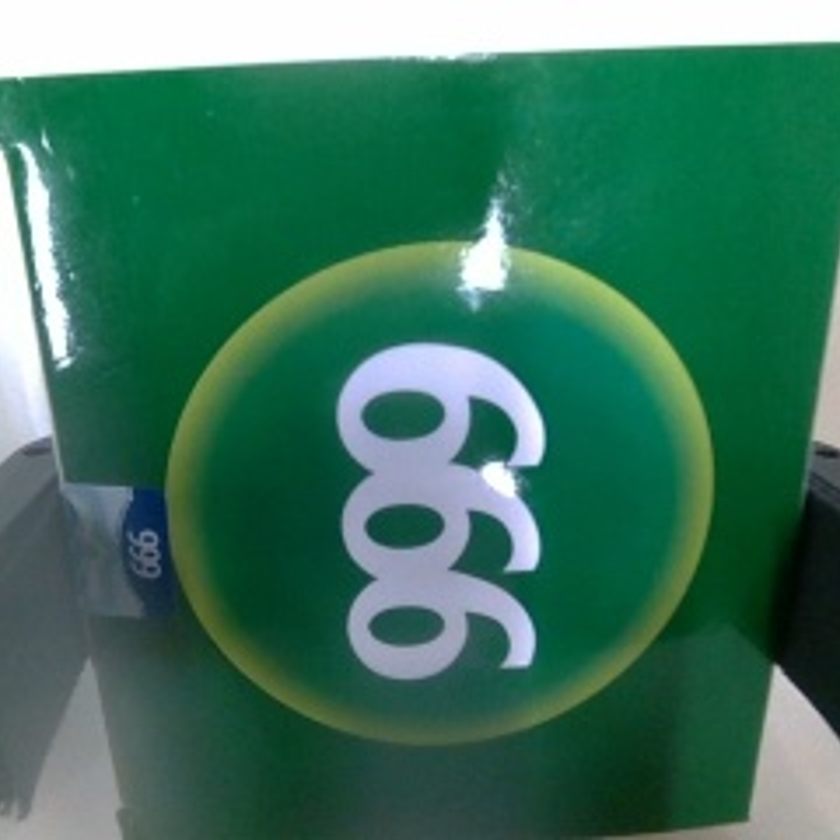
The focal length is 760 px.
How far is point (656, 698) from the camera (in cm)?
8.2
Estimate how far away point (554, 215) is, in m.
0.07
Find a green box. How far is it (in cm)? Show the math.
Pixel: (428, 288)
Opposite edges: (62, 464), (807, 434)
Span in the image = √((807 − 62)² + (464 − 434)²) = 746 px
Physical span ≈ 7.4 cm
Distance from the camera = focal length × physical span / span in the image = 760 × 7.4 / 746 = 7.5 cm
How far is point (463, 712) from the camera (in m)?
0.08
